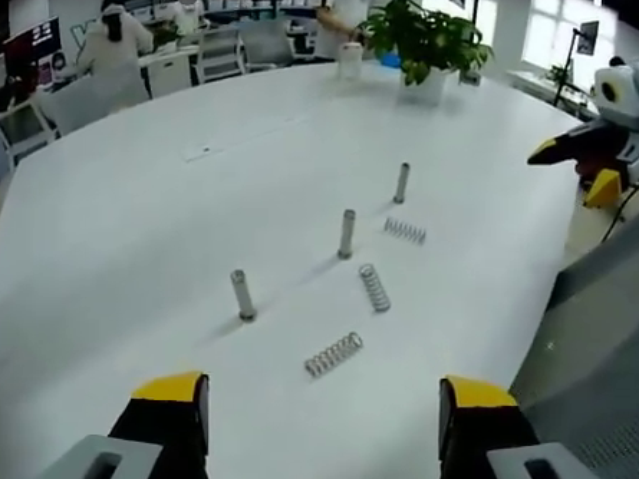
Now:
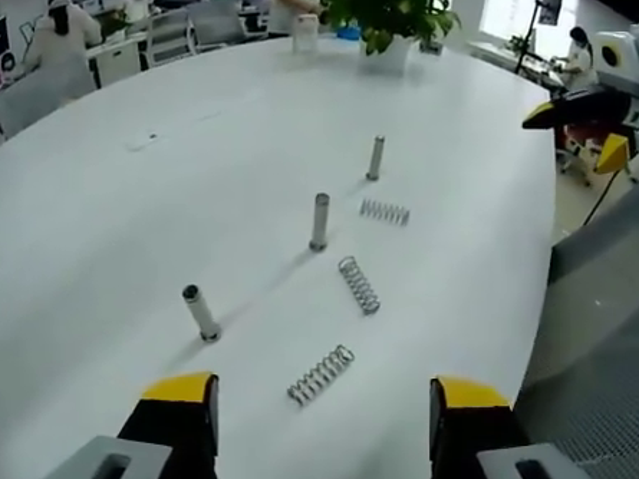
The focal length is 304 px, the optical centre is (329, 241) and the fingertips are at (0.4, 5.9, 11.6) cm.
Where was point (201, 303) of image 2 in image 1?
[245, 287]
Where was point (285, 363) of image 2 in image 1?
[305, 342]
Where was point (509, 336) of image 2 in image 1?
[503, 345]
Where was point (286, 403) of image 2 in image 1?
[302, 374]
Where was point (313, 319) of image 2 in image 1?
[333, 311]
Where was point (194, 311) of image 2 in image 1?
[238, 293]
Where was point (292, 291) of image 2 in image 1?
[318, 288]
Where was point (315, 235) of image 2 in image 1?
[342, 245]
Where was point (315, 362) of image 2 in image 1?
[330, 342]
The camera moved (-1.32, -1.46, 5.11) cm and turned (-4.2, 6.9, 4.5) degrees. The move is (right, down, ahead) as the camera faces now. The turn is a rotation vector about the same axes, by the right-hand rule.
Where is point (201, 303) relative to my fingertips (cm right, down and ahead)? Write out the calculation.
In image 1: (245, 287)
Lens distortion: too large to triangulate
Depth by eye ~ 17.6 cm
Right of the camera ~ -8.0 cm
Down from the camera ~ 3.9 cm
From the fingertips = (right, down, depth) - fingertips = (-8.0, 3.9, 17.6) - (0.4, 5.9, 11.6) = (-8.4, -2.0, 6.0) cm
Is that point where the fingertips would close? no
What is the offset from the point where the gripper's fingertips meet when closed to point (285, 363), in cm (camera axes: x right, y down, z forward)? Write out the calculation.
In image 1: (305, 342)
Lens distortion: small
With the camera's turn undone = (305, 342) rotated by (4.2, -6.9, -4.5) degrees = (276, 322)
Disparity in y = 322 - 363 = -41 px
Pixels from centre = 322 - 241 = 81 px
Depth = (focal length * move down - pixels from centre * move ahead) / disparity = (304 * (-1.46) - 81 * 5.11) / (-41) = (-443.84 - 413.91) / (-41) = -857.75 / (-41) = 20.9 cm
Right of the camera ~ -3.2 cm
Down from the camera ~ 9.0 cm
From the fingertips = (right, down, depth) - fingertips = (-3.2, 9.0, 20.9) - (0.4, 5.9, 11.6) = (-3.6, 3.1, 9.3) cm
Is that point where the fingertips would close? no
